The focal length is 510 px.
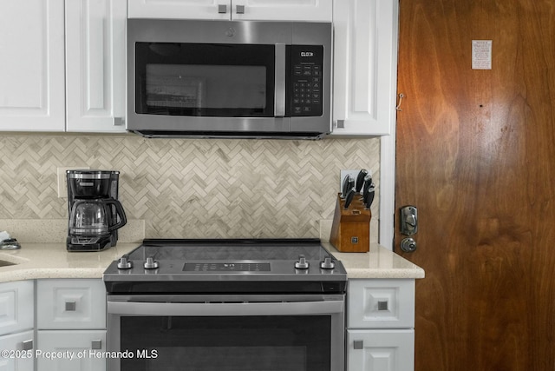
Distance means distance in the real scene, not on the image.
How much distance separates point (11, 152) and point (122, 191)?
527 millimetres

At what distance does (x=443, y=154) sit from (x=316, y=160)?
0.60 meters

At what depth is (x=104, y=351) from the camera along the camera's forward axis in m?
1.75

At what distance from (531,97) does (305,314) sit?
157 centimetres

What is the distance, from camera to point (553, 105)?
7.98ft

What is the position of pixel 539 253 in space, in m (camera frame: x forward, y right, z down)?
(2.45, 1.26, 0.32)

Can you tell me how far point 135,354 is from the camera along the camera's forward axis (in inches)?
67.3

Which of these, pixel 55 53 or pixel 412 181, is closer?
pixel 55 53

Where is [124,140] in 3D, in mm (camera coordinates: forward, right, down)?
(2352, -703, -207)

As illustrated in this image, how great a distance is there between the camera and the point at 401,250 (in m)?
2.42

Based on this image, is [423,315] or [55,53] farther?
[423,315]

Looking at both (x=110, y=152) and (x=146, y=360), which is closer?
(x=146, y=360)

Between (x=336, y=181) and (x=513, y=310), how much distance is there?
3.48 feet

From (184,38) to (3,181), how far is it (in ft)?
3.62

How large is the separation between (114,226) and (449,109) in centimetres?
160

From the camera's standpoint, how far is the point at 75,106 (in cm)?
202

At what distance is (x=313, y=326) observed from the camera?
174 centimetres

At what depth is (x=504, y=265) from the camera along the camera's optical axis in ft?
8.03

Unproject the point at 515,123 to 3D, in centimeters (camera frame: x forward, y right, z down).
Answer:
(243, 113, -29)

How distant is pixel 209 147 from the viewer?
2.38 meters

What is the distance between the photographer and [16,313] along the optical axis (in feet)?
5.64
